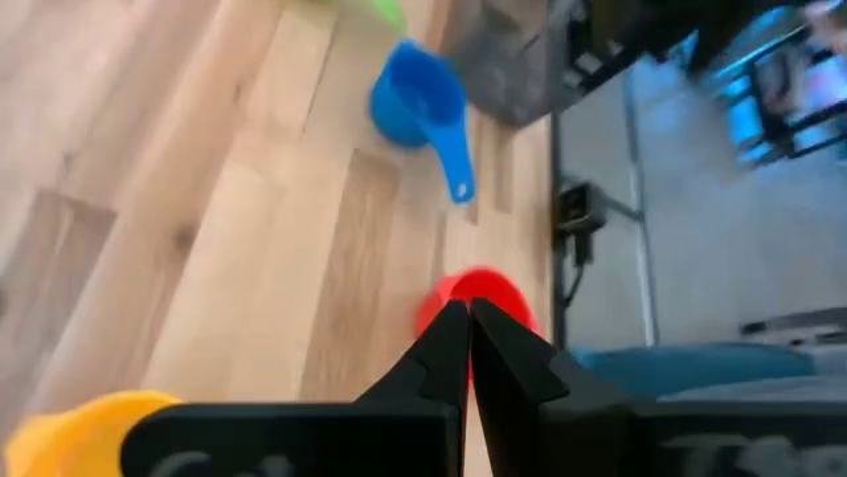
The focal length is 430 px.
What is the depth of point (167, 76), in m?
0.299
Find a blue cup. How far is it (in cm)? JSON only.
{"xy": [406, 111], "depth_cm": 34.5}
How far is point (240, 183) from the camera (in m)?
0.303
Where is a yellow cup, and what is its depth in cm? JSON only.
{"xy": [62, 444], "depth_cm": 18.9}
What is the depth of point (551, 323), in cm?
42.3
